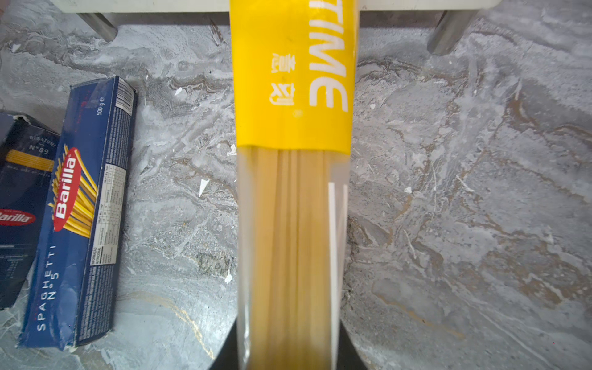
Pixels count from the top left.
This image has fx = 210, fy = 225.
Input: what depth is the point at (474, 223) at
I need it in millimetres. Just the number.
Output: 170
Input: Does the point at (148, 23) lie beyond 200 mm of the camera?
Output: Yes.
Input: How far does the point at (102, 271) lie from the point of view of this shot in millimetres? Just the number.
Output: 203
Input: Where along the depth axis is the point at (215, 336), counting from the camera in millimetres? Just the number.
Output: 186
